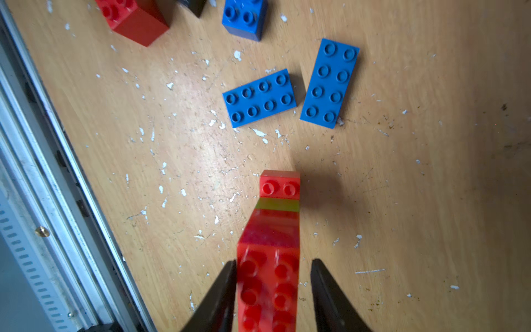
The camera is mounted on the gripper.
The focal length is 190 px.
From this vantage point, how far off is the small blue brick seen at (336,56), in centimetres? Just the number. 15.2
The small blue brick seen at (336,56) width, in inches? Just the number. 1.2
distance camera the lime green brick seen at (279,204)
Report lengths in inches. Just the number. 5.2
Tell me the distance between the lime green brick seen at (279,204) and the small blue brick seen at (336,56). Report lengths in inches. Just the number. 4.7
